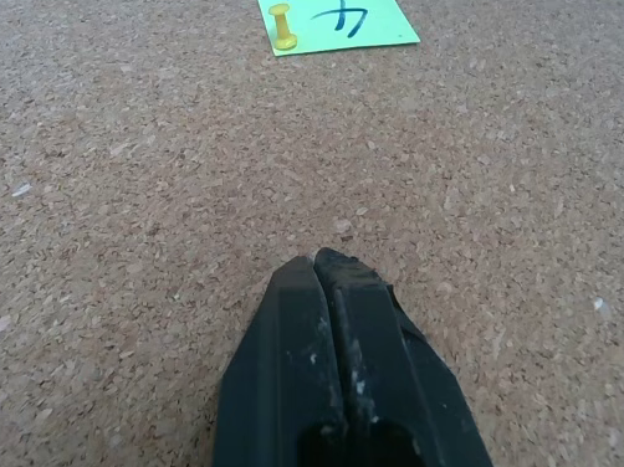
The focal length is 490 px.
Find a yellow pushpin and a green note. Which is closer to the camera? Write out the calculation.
Yellow pushpin: at (284, 27), depth ≈ 15.5 cm
Green note: at (346, 3), depth ≈ 17.9 cm
Comparison: 15.5 < 17.9
Closer to the camera: yellow pushpin
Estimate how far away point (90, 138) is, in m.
0.129
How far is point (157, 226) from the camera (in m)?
0.112
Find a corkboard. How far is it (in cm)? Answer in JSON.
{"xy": [105, 215], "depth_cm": 11.3}
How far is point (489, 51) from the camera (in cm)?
16.5
